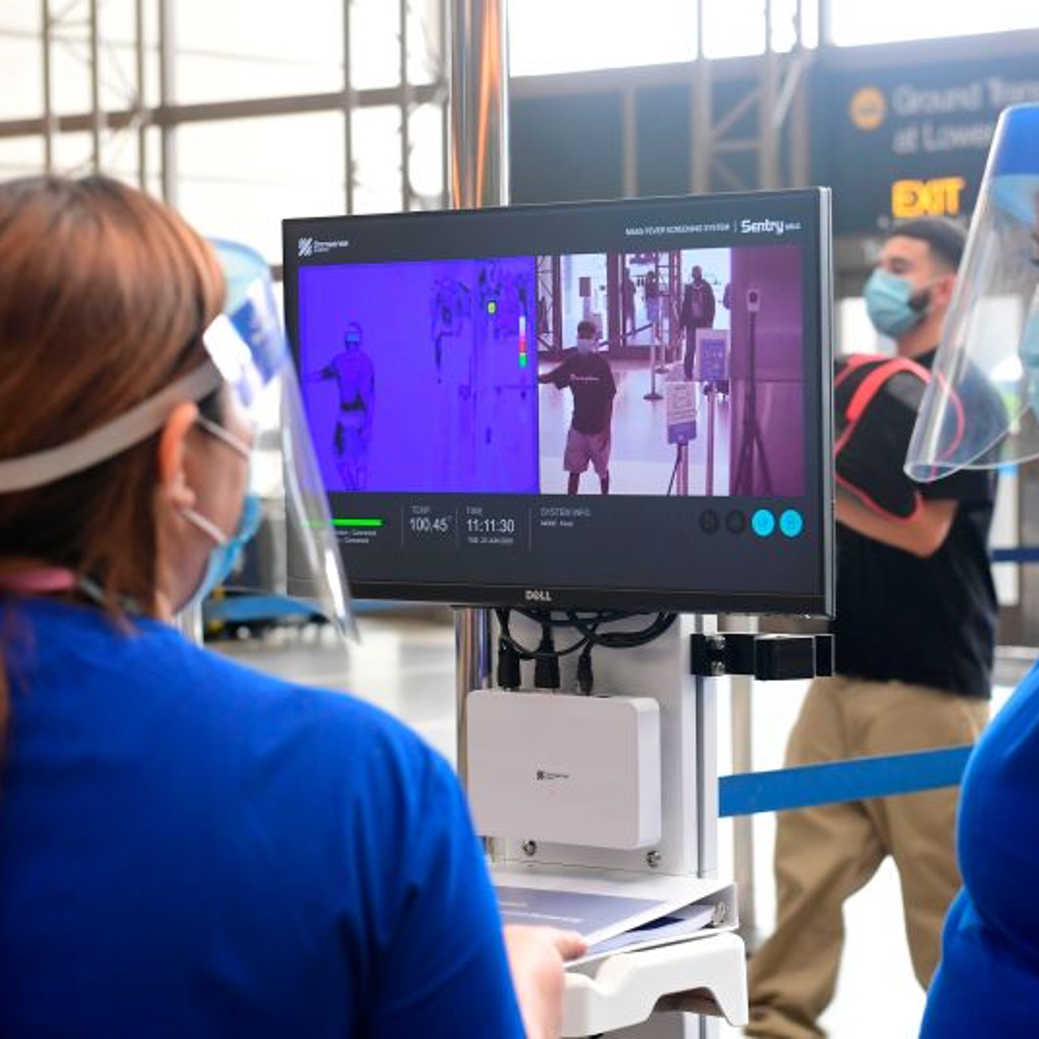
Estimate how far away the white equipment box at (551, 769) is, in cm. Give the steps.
Opposite edges: (465, 769), (660, 769)
True span ≈ 21.9 cm
Span in pixels = 660 - 465 = 195 px
Focal length ≈ 2020 px
Depth = focal length · true span / span in pixels = 2020 · 21.9 / 195 = 226.9 cm
